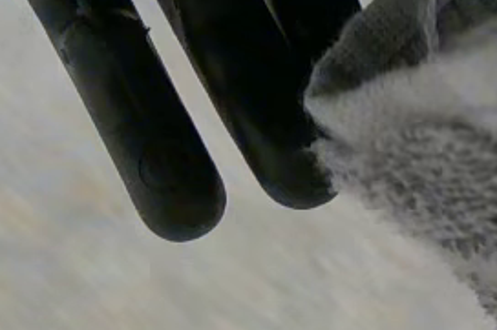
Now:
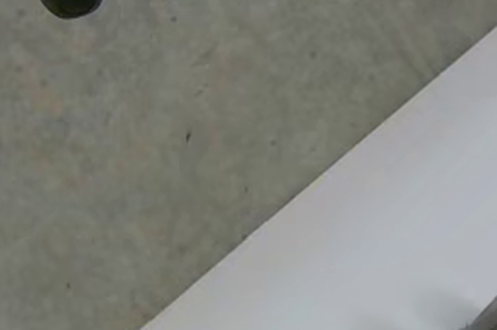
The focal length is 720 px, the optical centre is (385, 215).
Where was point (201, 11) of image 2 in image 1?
[356, 255]
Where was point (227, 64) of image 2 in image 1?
[383, 292]
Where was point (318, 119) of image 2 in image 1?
[463, 317]
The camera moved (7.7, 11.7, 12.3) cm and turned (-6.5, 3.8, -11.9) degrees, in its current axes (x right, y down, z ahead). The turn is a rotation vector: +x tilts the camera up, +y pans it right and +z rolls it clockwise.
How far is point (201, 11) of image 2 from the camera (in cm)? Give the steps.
In image 1: (356, 255)
Lens distortion: small
Corrected for the turn = (356, 255) rotated by (6.5, -3.8, 11.9) degrees = (309, 162)
Parallax in y = 162 − 11 = 151 px
Pixels from centre = 162 − 215 = -53 px
Depth = (focal length × move down − pixels from centre × move ahead) / parallax = (720 × 11.7 − (-53) × 12.3) / 151 = (8424 − (-651.9)) / 151 = 9075.9 / 151 = 60.1 cm
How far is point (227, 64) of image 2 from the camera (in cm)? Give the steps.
In image 1: (383, 292)
Lens distortion: small
Corrected for the turn = (383, 292) rotated by (6.5, -3.8, 11.9) degrees = (328, 204)
Parallax in y = 204 − 64 = 140 px
Pixels from centre = 204 − 215 = -11 px
Depth = (focal length × move down − pixels from centre × move ahead) / parallax = (720 × 11.7 − (-11) × 12.3) / 140 = (8424 − (-135.3)) / 140 = 8559.3 / 140 = 61.1 cm
